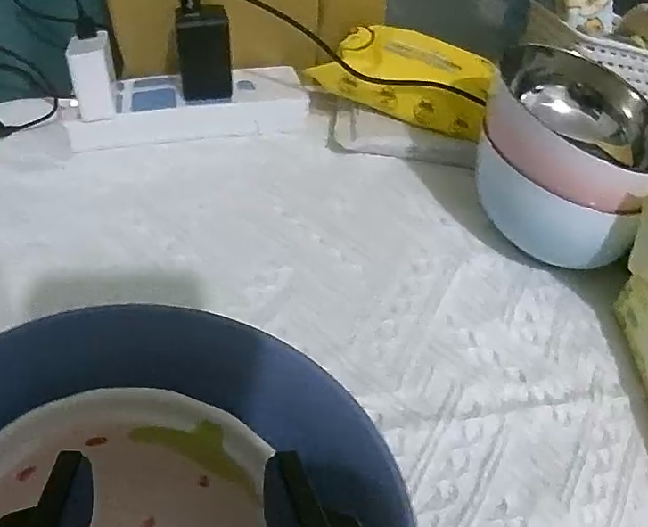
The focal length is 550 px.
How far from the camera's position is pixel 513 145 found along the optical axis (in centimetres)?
28.3

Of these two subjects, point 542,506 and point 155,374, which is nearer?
point 155,374

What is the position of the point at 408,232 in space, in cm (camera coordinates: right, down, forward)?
(5.4, -2.0, 34.4)

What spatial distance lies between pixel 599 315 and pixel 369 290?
0.15 metres

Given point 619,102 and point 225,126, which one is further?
point 225,126

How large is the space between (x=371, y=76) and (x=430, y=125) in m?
0.06

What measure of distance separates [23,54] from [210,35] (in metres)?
0.18

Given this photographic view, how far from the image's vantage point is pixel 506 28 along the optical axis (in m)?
0.45

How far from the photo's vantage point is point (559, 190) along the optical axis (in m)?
0.27

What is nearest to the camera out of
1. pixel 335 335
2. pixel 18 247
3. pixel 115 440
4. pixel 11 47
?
pixel 115 440

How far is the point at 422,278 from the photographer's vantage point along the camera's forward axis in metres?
0.32

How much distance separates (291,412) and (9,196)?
28.6cm

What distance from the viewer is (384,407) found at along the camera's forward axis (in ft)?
0.82

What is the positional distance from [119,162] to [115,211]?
59 mm

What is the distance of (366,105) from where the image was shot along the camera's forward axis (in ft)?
1.34

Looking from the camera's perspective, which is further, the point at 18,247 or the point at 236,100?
the point at 236,100

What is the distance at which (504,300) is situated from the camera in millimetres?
309

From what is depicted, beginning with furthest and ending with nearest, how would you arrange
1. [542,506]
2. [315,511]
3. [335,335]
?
[335,335]
[542,506]
[315,511]

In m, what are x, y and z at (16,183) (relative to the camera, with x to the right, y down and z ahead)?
(-0.218, -0.063, 0.350)

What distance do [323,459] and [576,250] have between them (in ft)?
0.68

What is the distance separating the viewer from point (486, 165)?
12.43 inches

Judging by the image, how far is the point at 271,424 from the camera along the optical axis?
0.560 ft

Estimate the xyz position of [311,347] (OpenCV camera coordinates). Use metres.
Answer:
(-0.006, 0.041, 0.273)
